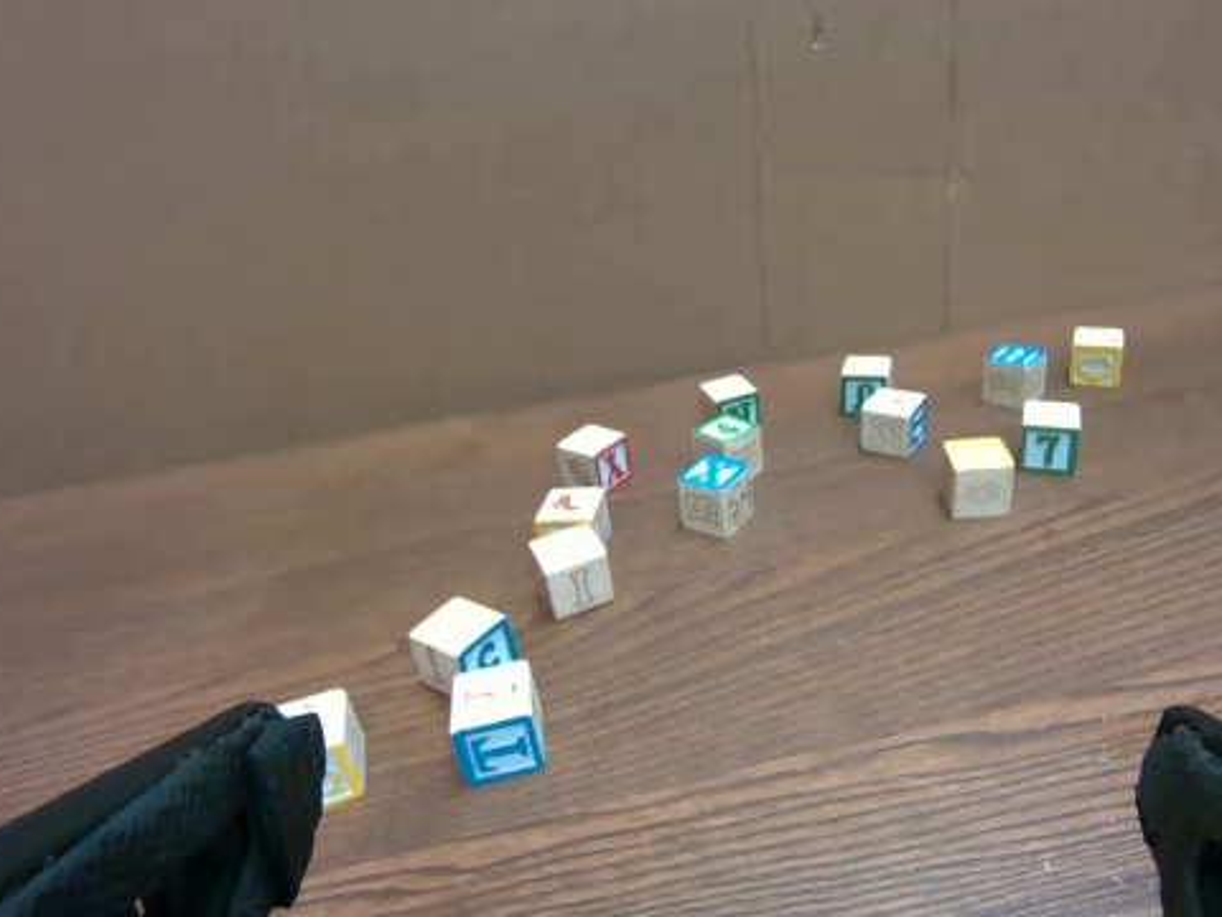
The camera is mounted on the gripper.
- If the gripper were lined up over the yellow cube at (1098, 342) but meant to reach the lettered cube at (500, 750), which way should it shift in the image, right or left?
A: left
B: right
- A
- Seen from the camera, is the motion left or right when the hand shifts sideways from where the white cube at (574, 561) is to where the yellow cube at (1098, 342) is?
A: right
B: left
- A
